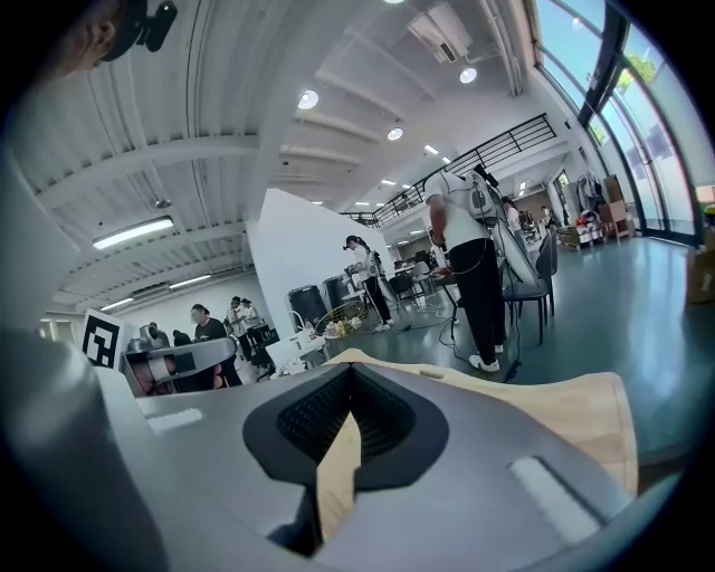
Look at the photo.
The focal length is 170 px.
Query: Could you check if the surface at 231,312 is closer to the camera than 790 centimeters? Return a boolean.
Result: true
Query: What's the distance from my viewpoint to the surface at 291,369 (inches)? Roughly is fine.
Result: ~30 inches
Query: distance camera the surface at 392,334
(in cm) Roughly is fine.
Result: ~224 centimeters
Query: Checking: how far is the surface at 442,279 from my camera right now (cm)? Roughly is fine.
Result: ~147 centimeters
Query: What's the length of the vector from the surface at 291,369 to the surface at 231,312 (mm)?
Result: ~3435 millimeters
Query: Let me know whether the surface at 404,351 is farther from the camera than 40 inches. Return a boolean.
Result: true
